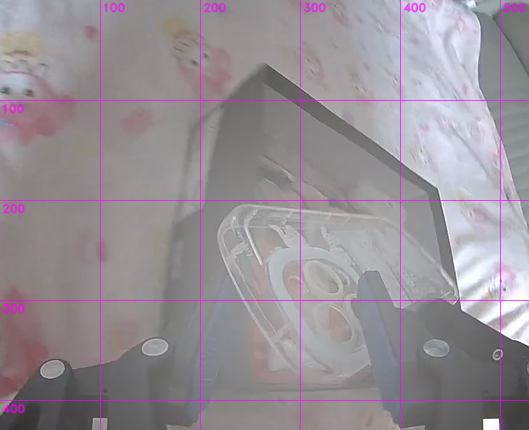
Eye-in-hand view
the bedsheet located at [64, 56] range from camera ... 24 centimetres
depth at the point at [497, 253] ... 59 centimetres
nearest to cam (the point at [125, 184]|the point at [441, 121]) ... The point at [125, 184]
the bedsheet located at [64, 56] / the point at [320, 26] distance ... 47 centimetres
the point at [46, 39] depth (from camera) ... 23 centimetres
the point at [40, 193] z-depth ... 21 centimetres
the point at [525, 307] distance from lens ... 55 centimetres
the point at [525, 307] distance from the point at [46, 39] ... 84 centimetres
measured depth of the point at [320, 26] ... 56 centimetres
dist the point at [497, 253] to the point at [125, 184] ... 66 centimetres
